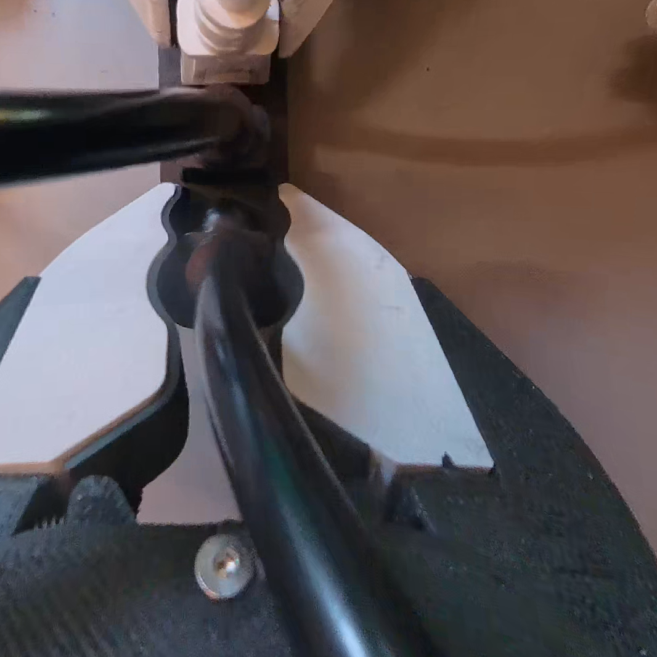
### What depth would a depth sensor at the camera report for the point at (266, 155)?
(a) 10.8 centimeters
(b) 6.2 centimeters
(a)

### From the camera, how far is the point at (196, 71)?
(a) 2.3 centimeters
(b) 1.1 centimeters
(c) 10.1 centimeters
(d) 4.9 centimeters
(c)

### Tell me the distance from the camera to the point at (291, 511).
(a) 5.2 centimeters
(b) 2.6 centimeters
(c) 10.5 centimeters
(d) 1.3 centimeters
(a)

